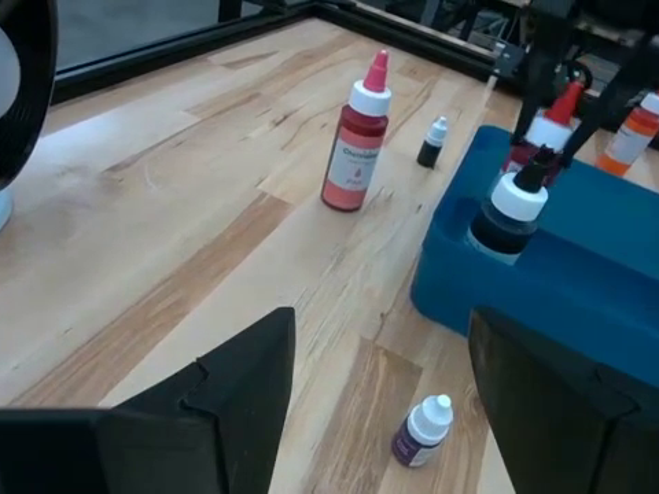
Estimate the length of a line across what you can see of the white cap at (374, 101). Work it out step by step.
Real size ≈ 2.8 cm
Endpoints: (350, 93), (389, 106)
Size in pixels = √((389 - 350)² + (106 - 93)²) = 41 px
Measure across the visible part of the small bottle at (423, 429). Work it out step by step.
Real size ≈ 1.8 cm
Endpoints: (406, 418), (441, 440)
Size in pixels = √((441 - 406)² + (440 - 418)²) = 41 px
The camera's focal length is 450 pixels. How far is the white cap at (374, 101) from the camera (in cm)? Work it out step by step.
Distance = focal length · real size / size in pixels = 450 · 2.8 / 41 = 30.7 cm
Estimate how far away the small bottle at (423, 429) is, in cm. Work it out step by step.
Distance = focal length · real size / size in pixels = 450 · 1.8 / 41 = 19.8 cm
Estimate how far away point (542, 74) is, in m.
0.27
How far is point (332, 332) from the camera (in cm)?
26.5
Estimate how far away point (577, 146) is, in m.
0.27
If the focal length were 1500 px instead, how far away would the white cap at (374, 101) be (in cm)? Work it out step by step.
Distance = focal length · real size / size in pixels = 1500 · 2.8 / 41 = 102.4 cm
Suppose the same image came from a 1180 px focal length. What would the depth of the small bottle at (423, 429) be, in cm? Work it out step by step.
Distance = focal length · real size / size in pixels = 1180 · 1.8 / 41 = 51.8 cm
